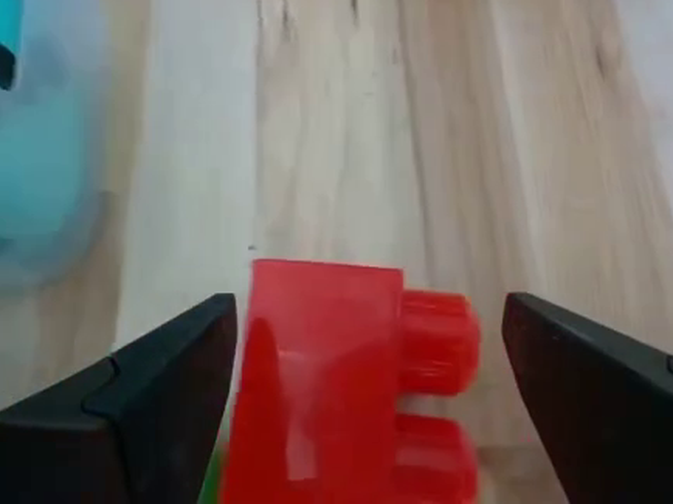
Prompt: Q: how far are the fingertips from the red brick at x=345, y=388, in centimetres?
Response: 2.0 centimetres.

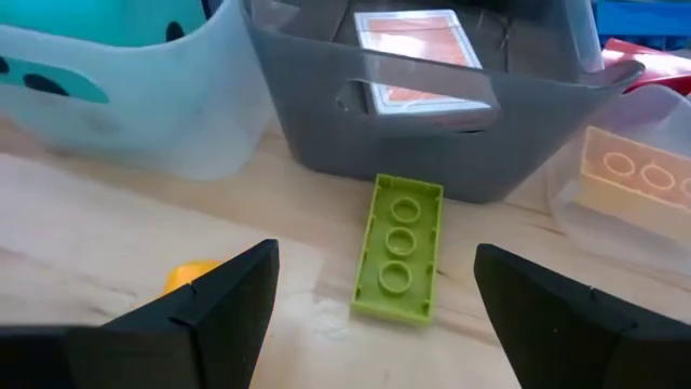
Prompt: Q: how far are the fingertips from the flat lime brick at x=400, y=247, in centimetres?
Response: 4.8 centimetres.

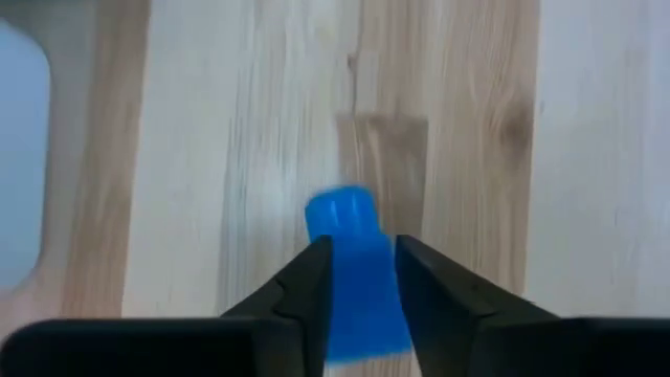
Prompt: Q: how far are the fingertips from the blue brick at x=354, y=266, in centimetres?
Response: 0.9 centimetres.

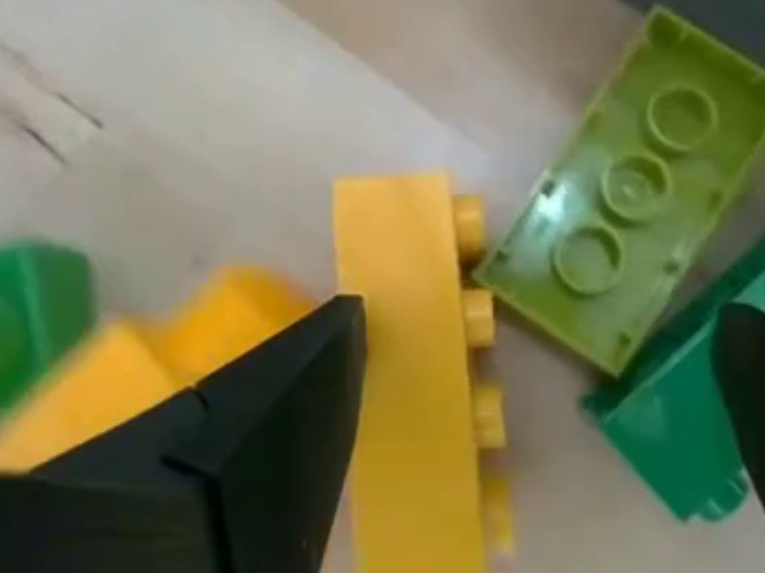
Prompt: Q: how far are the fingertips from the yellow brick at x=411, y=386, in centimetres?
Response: 2.2 centimetres.

